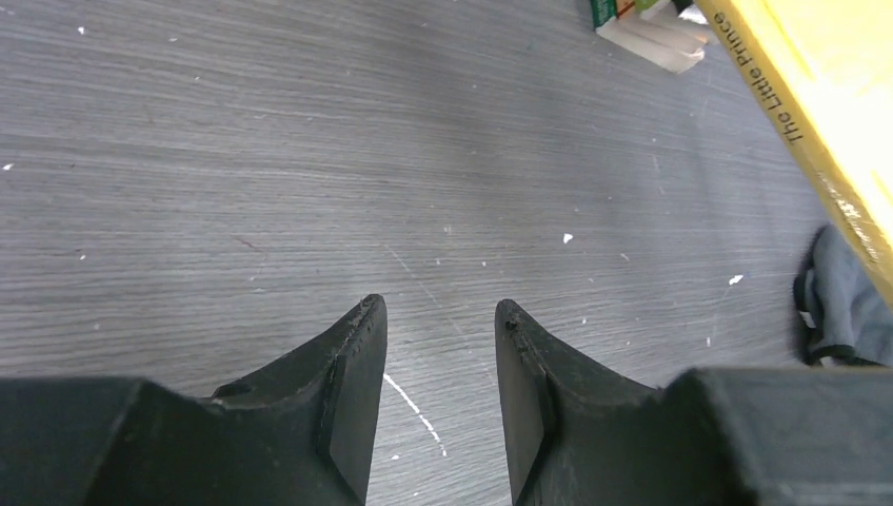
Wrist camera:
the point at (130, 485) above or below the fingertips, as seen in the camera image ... below
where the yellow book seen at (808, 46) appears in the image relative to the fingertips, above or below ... above
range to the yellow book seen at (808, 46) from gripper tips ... 146 millimetres
